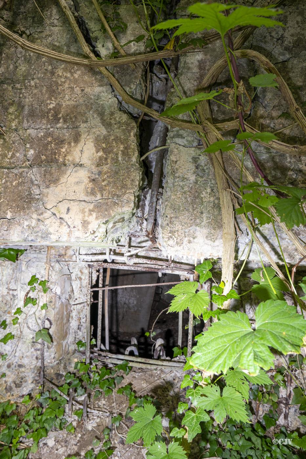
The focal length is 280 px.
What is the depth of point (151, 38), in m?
1.188
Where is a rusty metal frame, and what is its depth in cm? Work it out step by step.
Location: (100, 289)
Endpoints: (117, 363), (147, 259)
Size in pixels = √((147 − 117)² + (363 − 259)²) = 108 px
Actual size ≈ 59.8 cm
Depth = focal length × actual size / size in pixels = 280 × 59.8 / 108 = 155.0 cm
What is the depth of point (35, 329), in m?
1.579
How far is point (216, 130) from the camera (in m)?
1.113
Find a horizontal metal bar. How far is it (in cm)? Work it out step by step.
Location: (139, 359)
Endpoints: (93, 350), (183, 365)
Size in pixels = √((183 − 93)² + (365 − 350)²) = 91 px
Actual size ≈ 51.6 cm
Depth = focal length × actual size / size in pixels = 280 × 51.6 / 91 = 158.8 cm
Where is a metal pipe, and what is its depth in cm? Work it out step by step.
Location: (89, 318)
Endpoints: (87, 362), (89, 264)
Size in pixels = √((89 − 87)² + (362 − 264)²) = 98 px
Actual size ≈ 55.6 cm
Depth = focal length × actual size / size in pixels = 280 × 55.6 / 98 = 158.9 cm
